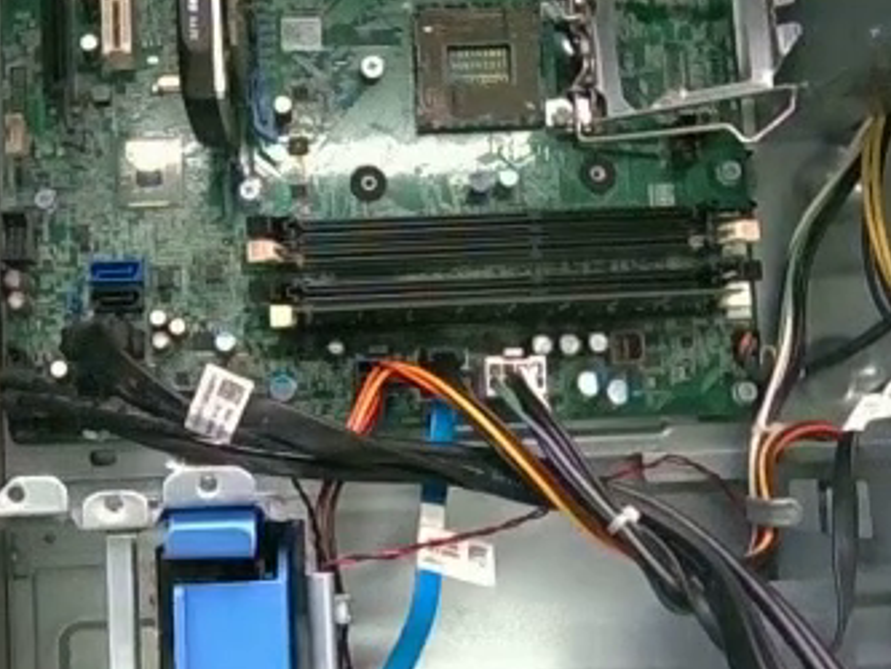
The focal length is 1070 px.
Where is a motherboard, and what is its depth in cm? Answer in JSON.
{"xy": [381, 68], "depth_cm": 34.8}
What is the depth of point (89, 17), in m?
0.344
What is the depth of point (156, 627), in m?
0.206
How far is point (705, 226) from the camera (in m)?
0.335
